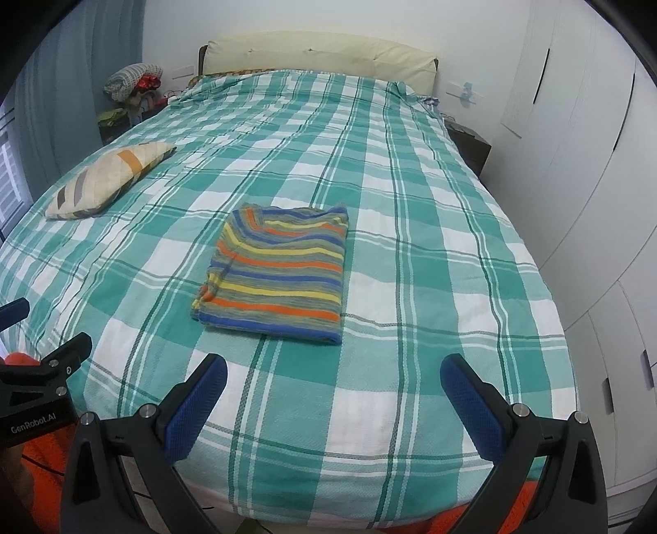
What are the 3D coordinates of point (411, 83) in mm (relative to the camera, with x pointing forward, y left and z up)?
(1215, -515, 1301)

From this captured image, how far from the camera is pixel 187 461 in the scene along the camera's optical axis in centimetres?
20.3

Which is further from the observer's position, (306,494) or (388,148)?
(388,148)

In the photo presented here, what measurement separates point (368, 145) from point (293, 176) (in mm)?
386

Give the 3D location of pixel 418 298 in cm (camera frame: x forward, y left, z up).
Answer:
(37.2, -13.1, -2.5)

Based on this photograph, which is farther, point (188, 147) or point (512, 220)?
point (512, 220)

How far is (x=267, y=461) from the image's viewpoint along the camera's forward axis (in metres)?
0.215

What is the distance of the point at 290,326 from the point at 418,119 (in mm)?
1446

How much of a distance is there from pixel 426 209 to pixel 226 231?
41.7cm

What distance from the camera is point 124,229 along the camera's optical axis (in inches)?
15.36

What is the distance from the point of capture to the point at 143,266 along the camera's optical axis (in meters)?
0.345

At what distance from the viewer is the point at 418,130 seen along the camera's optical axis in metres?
1.021

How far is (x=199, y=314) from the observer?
0.919 ft

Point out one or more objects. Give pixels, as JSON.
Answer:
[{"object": "cream headboard", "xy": [320, 56]}]

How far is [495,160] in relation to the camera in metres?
1.558

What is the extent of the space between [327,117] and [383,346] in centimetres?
109.7

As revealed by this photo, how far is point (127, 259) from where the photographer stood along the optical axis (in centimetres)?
34.7

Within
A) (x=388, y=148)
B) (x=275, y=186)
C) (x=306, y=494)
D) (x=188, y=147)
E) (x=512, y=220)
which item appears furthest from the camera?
(x=512, y=220)
